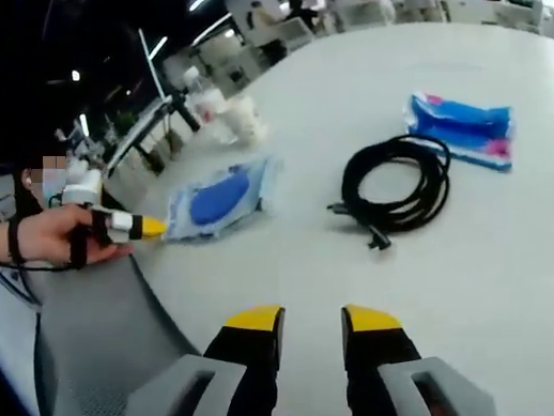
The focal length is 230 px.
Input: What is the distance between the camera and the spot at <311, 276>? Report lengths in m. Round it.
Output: Approximately 0.18 m
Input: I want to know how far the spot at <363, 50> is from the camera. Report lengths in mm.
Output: Approximately 503 mm
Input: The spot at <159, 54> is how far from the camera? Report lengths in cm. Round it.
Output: Approximately 350 cm
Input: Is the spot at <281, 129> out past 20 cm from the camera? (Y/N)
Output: Y
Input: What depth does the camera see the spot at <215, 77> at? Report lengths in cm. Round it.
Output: Approximately 386 cm
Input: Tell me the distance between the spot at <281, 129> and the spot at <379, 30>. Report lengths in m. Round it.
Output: Approximately 0.75 m
